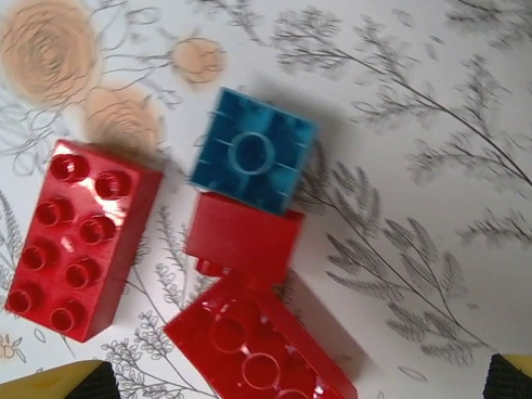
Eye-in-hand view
If the long red brick at [261, 385] were shoved sideways into the red eight-stud brick at [81, 239], which side of the long red brick at [261, 385] would take the hit, right or left, as the camera sees it? Left.
To widen the gap between the red eight-stud brick at [81, 239] and the long red brick at [261, 385], which way in the picture should the red eight-stud brick at [81, 239] be slid, left or right? Left.
